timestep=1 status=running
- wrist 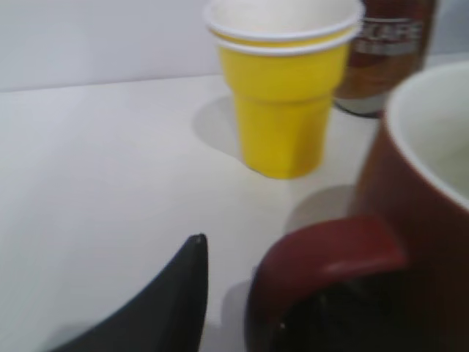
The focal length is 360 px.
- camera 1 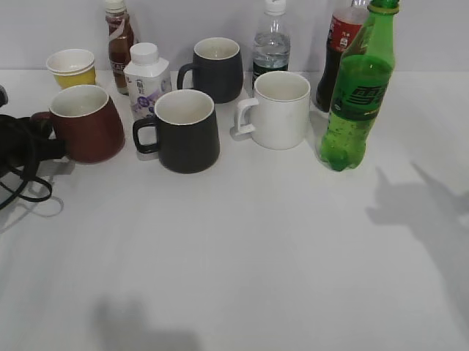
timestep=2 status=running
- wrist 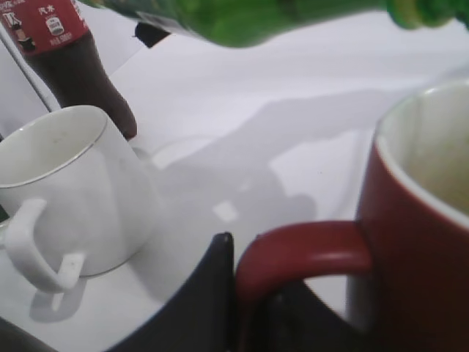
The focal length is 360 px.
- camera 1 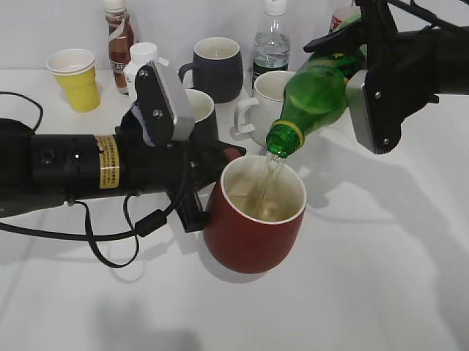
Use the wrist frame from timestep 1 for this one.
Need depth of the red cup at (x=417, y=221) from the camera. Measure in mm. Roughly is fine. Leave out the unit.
79
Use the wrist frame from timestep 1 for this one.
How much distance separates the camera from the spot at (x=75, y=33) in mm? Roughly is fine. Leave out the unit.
283
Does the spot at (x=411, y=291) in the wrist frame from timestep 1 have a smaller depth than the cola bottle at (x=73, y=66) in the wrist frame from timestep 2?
yes
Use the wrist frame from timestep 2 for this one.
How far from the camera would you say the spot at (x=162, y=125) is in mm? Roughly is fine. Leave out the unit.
382
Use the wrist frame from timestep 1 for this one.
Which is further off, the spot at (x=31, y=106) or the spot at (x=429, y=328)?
spot at (x=31, y=106)
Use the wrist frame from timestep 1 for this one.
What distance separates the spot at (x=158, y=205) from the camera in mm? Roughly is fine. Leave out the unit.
191
